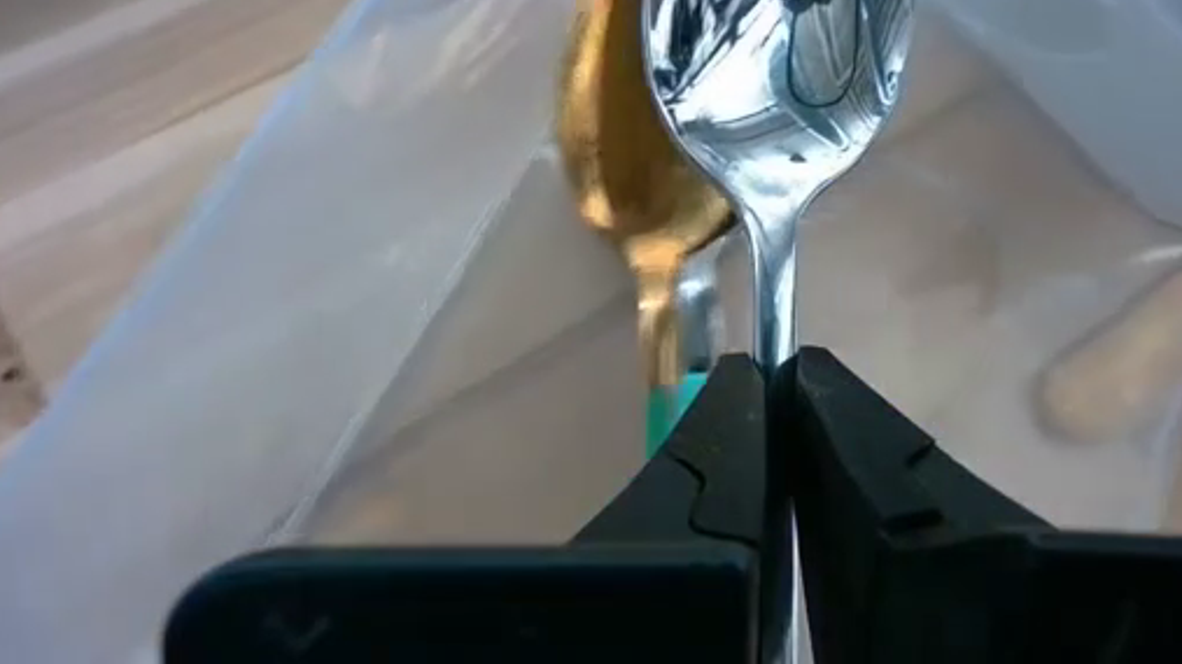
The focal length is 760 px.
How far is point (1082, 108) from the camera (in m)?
0.18
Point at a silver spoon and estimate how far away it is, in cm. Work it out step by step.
Location: (777, 1)
Endpoints: (658, 103), (894, 103)
Size in the image = 894 - 658 = 236 px
Actual size ≈ 3.3 cm
Depth = focal length × actual size / size in the image = 760 × 3.3 / 236 = 10.6 cm
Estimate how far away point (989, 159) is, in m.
0.19
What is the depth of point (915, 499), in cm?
6.4
